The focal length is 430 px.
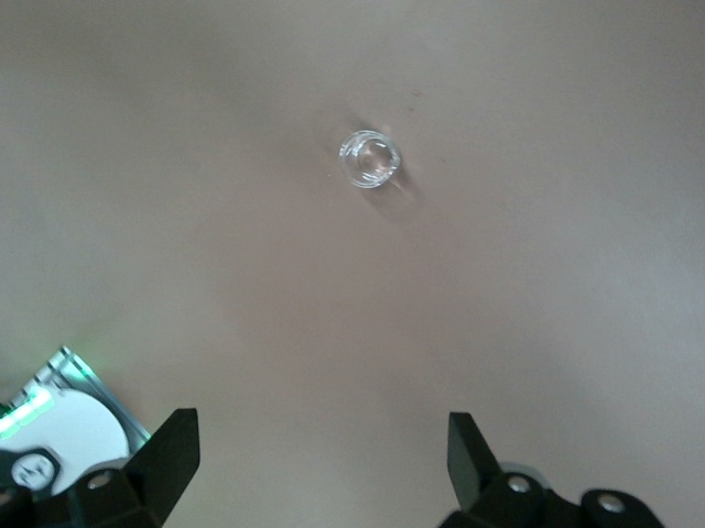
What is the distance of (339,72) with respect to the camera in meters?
0.405

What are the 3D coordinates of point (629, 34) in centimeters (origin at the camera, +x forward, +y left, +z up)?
(34.6, -22.5, 19.0)

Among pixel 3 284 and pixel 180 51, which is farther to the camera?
pixel 3 284

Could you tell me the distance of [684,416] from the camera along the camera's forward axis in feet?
1.375

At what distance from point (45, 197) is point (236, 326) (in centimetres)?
28.8

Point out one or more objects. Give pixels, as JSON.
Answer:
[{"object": "small clear glass", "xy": [368, 158]}]

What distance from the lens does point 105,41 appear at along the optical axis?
45.1 centimetres

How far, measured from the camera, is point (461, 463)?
13.1cm

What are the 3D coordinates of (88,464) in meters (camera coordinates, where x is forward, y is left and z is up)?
(0.545, 0.344, -0.257)

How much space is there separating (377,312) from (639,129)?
295mm

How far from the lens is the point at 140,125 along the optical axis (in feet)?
1.536

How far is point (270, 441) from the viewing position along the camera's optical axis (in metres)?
0.548

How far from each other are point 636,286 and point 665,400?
12.5cm

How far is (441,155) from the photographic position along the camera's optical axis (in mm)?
405

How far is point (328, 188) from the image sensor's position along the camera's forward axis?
439mm

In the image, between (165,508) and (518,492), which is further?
(165,508)

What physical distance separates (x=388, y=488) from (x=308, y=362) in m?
0.190

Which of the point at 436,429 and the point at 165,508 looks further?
the point at 436,429
